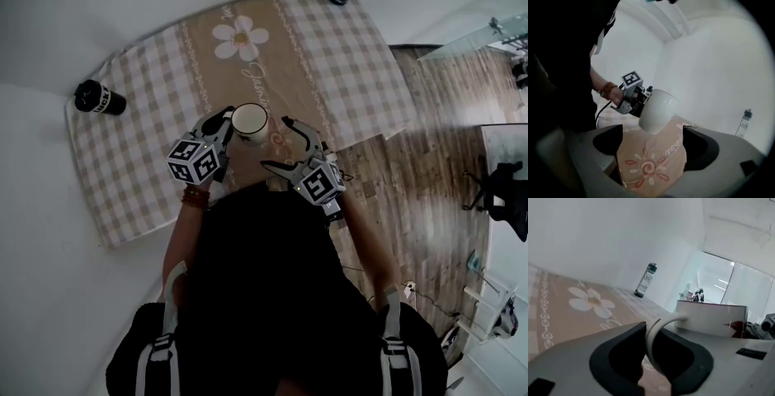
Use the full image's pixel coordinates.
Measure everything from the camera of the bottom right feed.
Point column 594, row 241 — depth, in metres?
0.356
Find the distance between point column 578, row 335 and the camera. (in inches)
7.0
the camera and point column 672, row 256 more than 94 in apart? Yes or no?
no
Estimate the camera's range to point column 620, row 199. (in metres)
0.309
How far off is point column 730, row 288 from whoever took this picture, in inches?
94.0
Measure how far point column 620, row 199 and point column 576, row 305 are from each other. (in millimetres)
490
